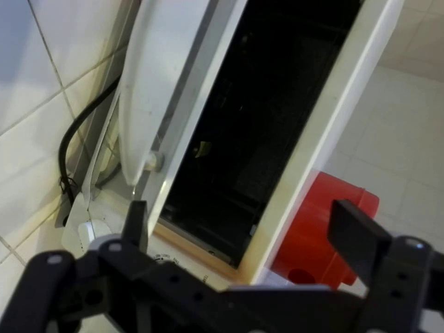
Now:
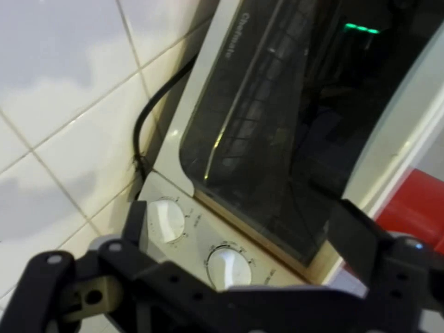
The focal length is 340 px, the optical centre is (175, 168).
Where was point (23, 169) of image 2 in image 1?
out of view
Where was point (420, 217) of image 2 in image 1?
[328, 215]
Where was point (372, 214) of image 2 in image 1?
[288, 213]
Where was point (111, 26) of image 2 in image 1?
[29, 45]
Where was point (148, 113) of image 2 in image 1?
[74, 133]
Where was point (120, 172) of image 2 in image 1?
[46, 196]
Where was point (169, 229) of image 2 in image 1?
hidden
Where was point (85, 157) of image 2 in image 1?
[6, 181]
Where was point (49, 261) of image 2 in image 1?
on the gripper
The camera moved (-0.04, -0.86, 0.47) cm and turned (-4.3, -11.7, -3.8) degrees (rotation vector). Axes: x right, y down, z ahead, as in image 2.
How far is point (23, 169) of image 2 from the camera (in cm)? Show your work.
Match in image 1: out of view, so can't triangulate
Depth ~ 25.3 cm
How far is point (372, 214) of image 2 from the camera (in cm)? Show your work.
Match in image 1: (288, 213)
Lens distortion: small
Corrected for the turn = (288, 213) rotated by (4.3, 11.7, 3.8) degrees = (368, 201)
Shift in y = 201 - 214 = -13 px
Pixels from centre = 201 - 168 = 33 px
Depth = (focal length * move down - pixels from centre * move ahead) / shift = (340 * (-0.86) - 33 * 0.47) / (-13) = (-292.4 - 15.51) / (-13) = -307.91 / (-13) = 23.7 cm
